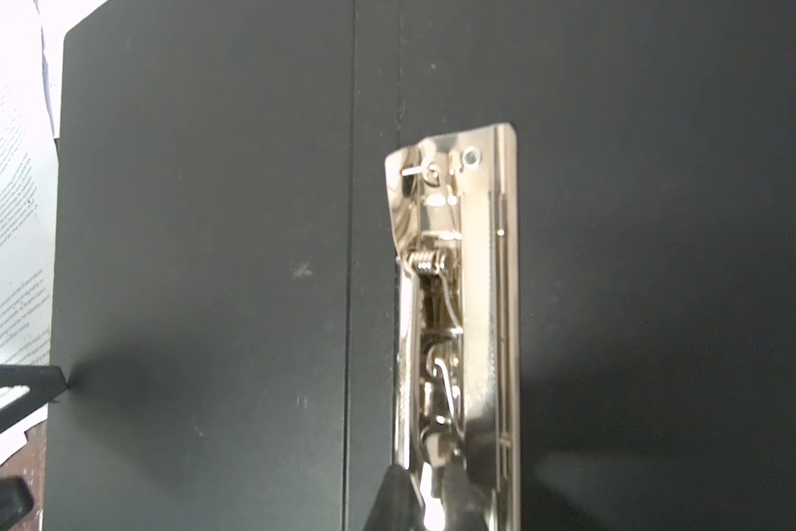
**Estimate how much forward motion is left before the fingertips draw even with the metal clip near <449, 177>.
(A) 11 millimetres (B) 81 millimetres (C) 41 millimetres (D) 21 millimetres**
(C) 41 millimetres

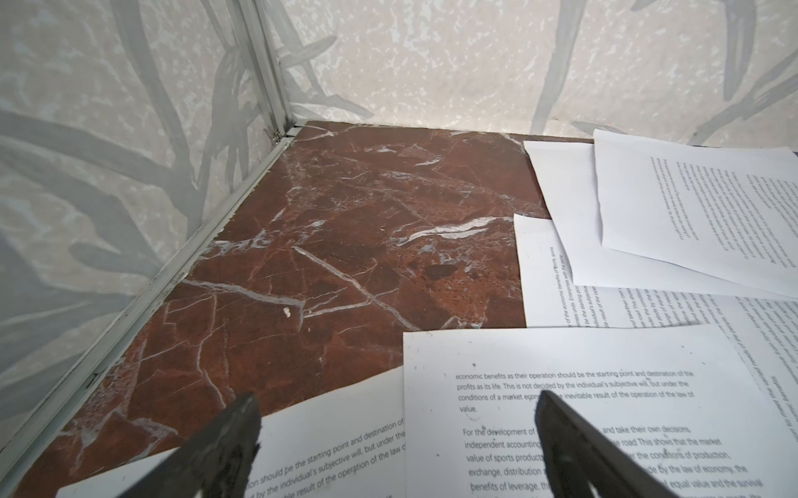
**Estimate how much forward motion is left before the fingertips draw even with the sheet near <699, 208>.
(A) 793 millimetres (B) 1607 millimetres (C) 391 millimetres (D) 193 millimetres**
(D) 193 millimetres

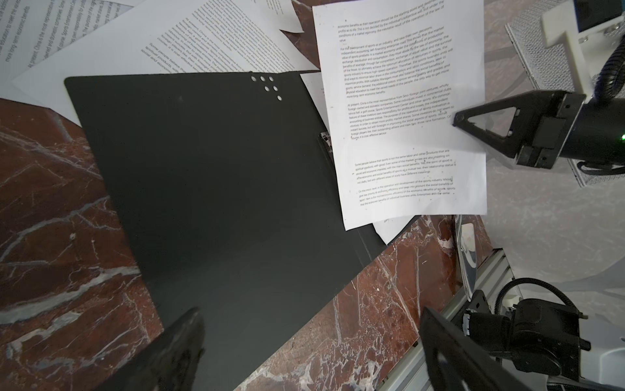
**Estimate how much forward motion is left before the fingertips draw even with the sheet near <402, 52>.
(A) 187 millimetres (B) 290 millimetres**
(B) 290 millimetres

